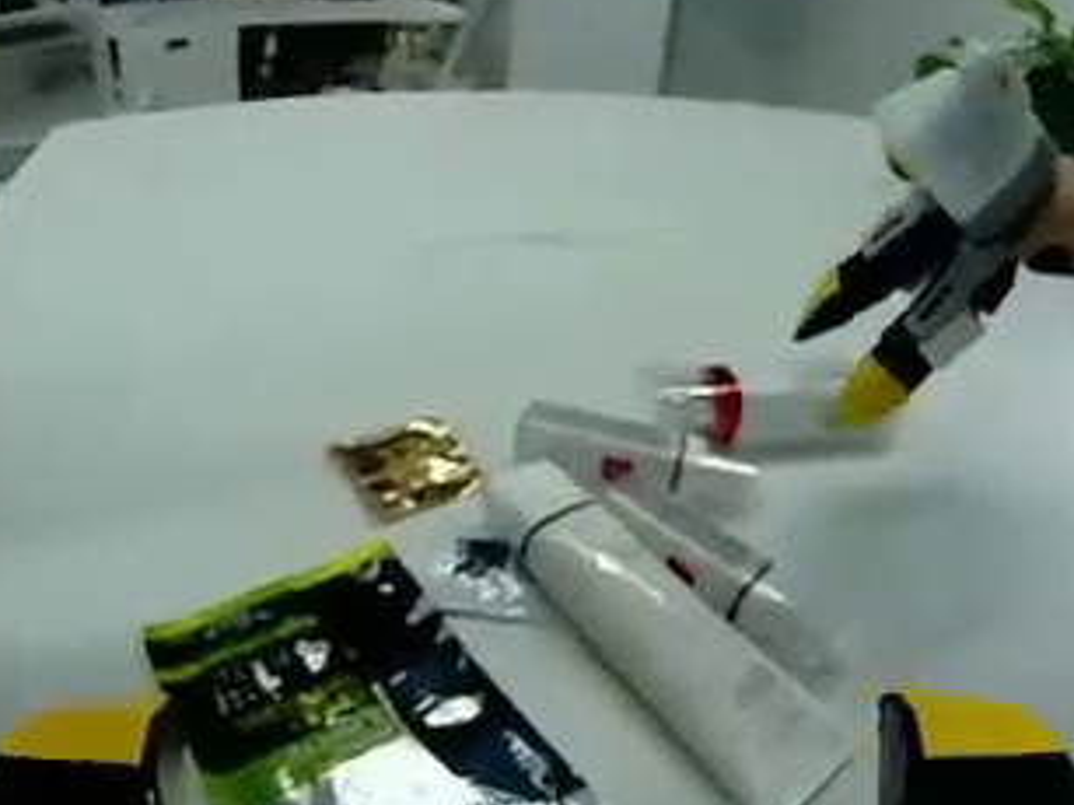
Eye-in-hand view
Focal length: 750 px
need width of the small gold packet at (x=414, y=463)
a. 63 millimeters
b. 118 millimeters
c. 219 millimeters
a. 63 millimeters

